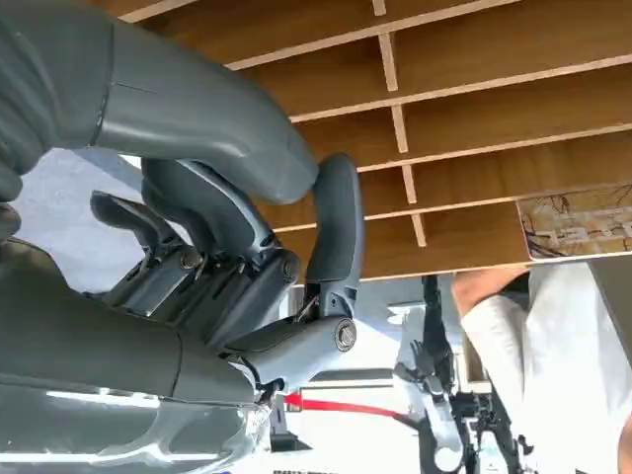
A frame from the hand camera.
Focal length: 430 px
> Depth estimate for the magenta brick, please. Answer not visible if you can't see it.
not visible
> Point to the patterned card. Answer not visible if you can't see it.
(x=618, y=221)
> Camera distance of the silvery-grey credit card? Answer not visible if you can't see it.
not visible
